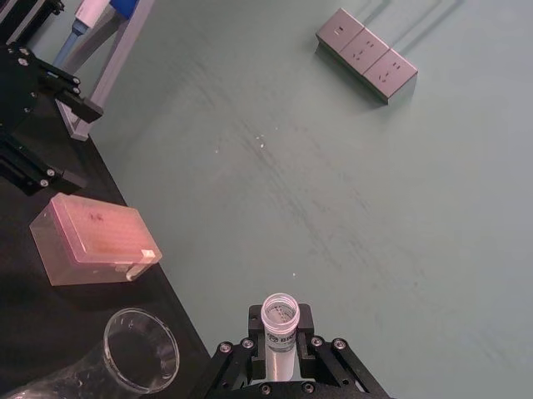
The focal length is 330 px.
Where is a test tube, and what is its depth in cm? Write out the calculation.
Location: (280, 311)
Opposite edges: (280, 293), (280, 352)
Apparent size = 352 - 293 = 59 px
Physical size ≈ 2.6 cm
Depth = focal length × physical size / apparent size = 330 × 2.6 / 59 = 14.5 cm
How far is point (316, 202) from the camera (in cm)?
78.3
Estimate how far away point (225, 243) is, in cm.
85.5
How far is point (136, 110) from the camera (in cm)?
104.5
